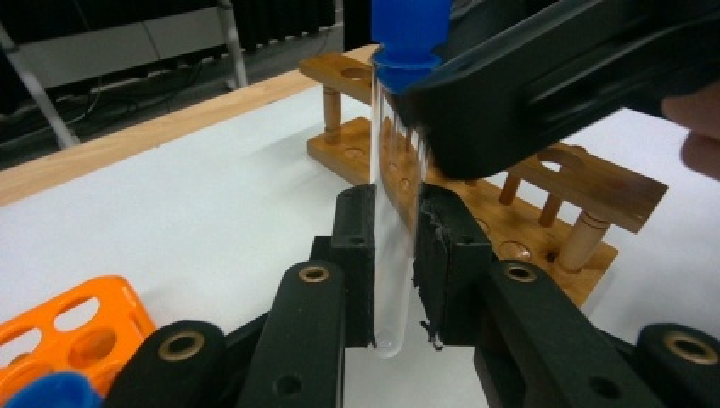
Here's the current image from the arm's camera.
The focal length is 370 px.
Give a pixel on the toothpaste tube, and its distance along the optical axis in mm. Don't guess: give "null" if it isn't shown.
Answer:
null
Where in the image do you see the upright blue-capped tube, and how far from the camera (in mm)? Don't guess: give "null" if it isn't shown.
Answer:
(391, 211), 83 mm
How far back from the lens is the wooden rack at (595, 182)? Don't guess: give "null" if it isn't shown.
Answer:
173 mm
